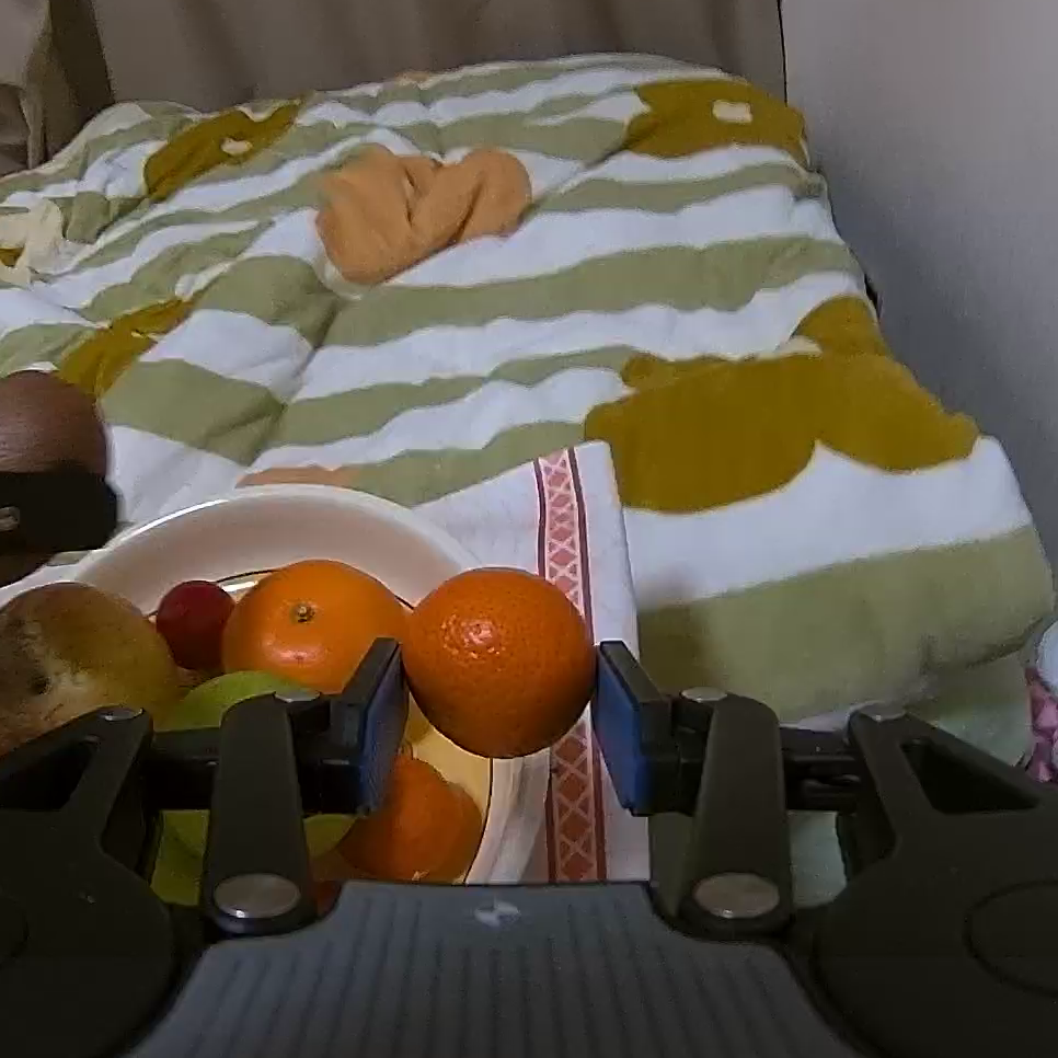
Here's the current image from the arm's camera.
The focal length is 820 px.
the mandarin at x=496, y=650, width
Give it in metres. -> 0.031 meters.
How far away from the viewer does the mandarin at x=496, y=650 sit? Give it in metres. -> 0.131 meters.
